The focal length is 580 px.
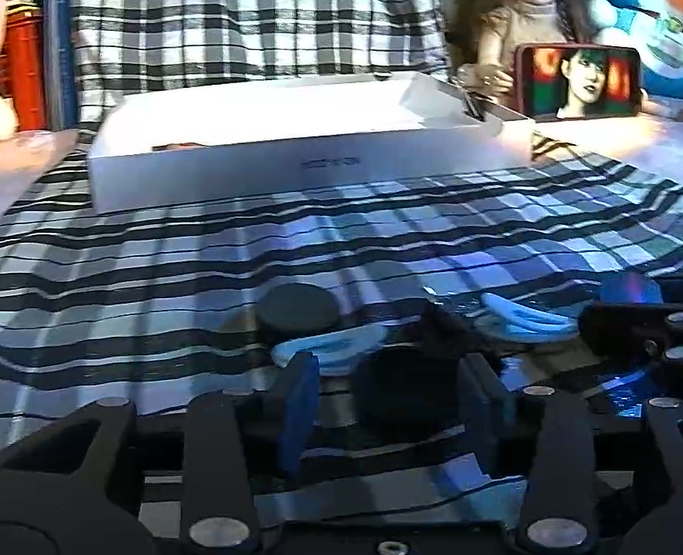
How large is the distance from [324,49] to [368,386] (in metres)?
0.477

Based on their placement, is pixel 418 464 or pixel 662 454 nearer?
pixel 662 454

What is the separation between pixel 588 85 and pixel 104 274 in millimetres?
500

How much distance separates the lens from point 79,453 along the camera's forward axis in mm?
84

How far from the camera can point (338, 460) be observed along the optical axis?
0.163 meters

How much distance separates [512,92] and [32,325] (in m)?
0.474

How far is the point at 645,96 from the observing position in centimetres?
57.0

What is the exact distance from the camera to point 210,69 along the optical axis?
1.734 ft

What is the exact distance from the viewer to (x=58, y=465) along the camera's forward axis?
3.15 inches

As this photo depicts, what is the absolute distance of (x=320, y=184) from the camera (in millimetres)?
358

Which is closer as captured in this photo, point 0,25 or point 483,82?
point 0,25

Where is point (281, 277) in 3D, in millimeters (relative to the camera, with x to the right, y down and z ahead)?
(-27, 0, 260)

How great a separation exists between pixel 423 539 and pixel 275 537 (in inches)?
0.69

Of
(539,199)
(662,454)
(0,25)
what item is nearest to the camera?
(662,454)

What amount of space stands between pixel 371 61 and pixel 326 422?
19.70 inches

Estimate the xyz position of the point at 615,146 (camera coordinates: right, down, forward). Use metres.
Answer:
(0.235, -0.111, 0.446)

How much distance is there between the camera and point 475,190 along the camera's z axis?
0.347 m

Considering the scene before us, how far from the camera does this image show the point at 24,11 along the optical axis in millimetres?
483

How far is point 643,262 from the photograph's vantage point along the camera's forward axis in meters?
0.264

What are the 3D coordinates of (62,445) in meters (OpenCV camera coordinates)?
(-0.045, 0.028, 0.082)

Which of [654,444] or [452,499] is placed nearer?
[654,444]

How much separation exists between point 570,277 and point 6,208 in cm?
36.3

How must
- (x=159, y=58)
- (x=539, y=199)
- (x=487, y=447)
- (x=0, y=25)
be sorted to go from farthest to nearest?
(x=159, y=58), (x=0, y=25), (x=539, y=199), (x=487, y=447)
